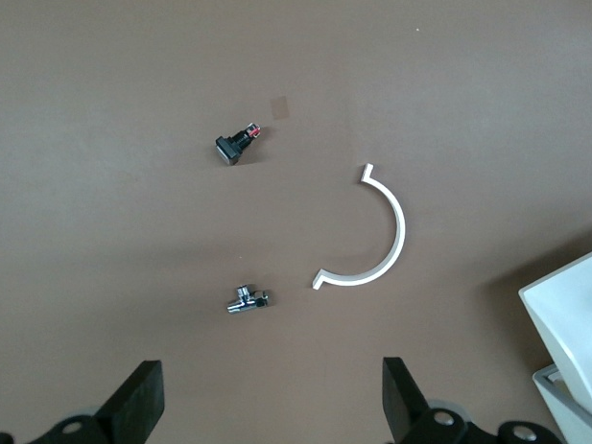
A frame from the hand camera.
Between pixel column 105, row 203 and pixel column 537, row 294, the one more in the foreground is pixel column 537, row 294.
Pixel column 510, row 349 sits 56.2cm from the camera.
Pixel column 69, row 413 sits 59.9cm from the camera.
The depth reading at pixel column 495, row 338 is 56.0cm.
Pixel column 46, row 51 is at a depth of 52.3cm.
